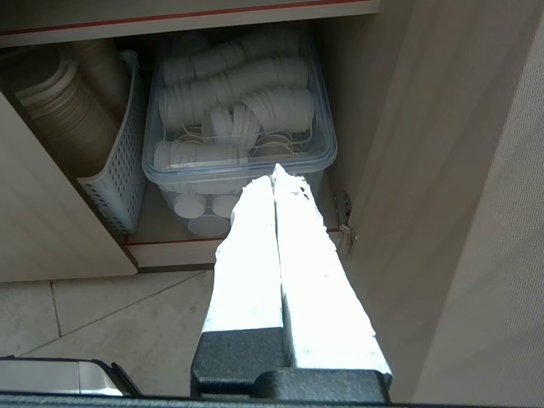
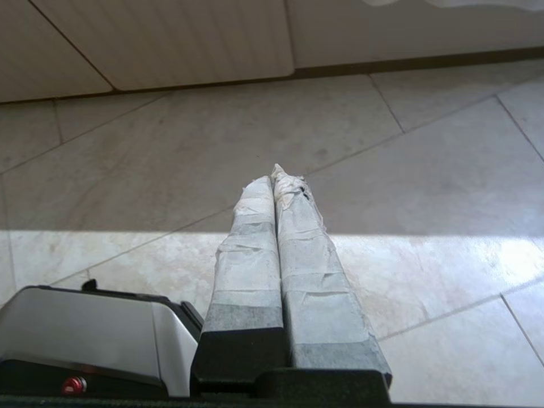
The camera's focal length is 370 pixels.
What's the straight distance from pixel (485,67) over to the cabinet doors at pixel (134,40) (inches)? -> 28.0
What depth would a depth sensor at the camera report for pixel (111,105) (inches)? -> 35.7
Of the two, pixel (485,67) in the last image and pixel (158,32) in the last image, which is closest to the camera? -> pixel (158,32) in the last image
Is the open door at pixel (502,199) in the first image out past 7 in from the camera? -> Yes.
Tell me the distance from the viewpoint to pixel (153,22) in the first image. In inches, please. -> 16.6
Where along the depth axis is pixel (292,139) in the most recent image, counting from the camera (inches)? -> 31.3
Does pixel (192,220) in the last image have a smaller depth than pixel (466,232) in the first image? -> No.
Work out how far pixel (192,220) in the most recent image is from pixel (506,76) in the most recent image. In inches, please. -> 27.8
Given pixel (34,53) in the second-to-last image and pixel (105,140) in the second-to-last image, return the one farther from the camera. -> pixel (105,140) in the second-to-last image
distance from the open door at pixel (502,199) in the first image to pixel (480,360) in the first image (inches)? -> 5.8
